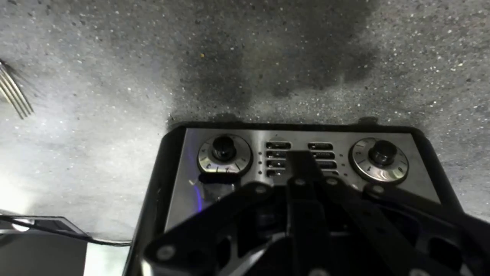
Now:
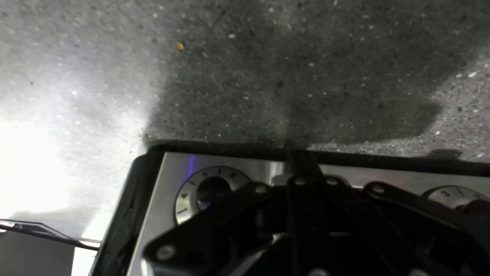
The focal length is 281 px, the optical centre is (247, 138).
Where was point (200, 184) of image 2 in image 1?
[213, 142]
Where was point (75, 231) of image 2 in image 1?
[92, 224]
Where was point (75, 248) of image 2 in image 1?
[88, 244]
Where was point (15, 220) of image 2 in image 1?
[37, 216]
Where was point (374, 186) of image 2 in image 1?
on the gripper
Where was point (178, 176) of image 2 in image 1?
[197, 140]
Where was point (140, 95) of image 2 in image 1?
[173, 88]
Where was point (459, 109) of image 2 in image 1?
[367, 87]
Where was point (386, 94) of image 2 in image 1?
[323, 80]
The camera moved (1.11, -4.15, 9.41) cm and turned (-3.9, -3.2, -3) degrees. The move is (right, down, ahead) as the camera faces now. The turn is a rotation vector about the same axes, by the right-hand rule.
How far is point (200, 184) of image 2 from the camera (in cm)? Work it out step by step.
Same point in image 1: (213, 142)
Lens distortion: small
Without the rotation = (213, 142) rotated by (3.9, 3.2, 3) degrees = (229, 122)
Parallax in y = 122 − 184 = -62 px
Pixels from centre = 122 − 138 = -16 px
Depth = (focal length × move down − pixels from centre × move ahead) / parallax = (281 × (-4.15) − (-16) × 9.41) / (-62) = (-1166.15 − (-150.56)) / (-62) = -1015.59 / (-62) = 16.4 cm
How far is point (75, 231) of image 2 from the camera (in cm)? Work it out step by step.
Same point in image 1: (92, 224)
Lens distortion: small
Without the rotation = (92, 224) rotated by (3.9, 3.2, 3) degrees = (111, 194)
Parallax in y = 194 − 231 = -37 px
Pixels from centre = 194 − 138 = 56 px
Depth = (focal length × move down − pixels from centre × move ahead) / parallax = (281 × (-4.15) − 56 × 9.41) / (-37) = (-1166.15 − 526.96) / (-37) = -1693.11 / (-37) = 45.8 cm
